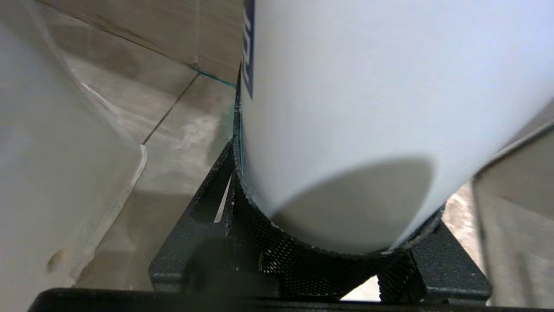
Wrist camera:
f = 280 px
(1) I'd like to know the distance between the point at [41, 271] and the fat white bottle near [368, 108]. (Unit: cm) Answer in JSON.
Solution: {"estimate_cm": 24.1}
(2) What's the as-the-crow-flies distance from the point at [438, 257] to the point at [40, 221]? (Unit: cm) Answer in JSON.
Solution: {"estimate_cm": 21.7}
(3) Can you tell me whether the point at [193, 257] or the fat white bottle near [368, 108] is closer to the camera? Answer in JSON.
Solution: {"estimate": "fat white bottle near [368, 108]"}
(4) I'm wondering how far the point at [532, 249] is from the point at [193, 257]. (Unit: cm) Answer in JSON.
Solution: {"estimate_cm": 41.8}
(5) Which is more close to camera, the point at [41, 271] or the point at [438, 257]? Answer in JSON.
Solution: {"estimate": "point at [438, 257]"}
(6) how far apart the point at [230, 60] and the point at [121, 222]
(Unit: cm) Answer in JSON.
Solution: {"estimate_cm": 23.9}
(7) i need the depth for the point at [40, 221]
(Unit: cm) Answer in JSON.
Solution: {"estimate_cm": 17.3}
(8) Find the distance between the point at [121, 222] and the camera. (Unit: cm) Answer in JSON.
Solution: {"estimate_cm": 25.8}
